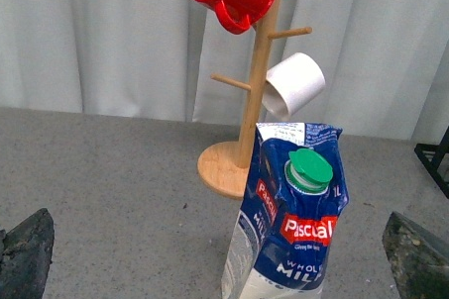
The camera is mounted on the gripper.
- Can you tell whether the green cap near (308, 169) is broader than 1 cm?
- yes
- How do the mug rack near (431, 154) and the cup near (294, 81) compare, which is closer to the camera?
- the cup
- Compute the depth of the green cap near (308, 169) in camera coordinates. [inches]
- 10.6 in
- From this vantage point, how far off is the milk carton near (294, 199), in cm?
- 27.0 cm
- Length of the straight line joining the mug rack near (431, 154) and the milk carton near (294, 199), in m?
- 0.513 m
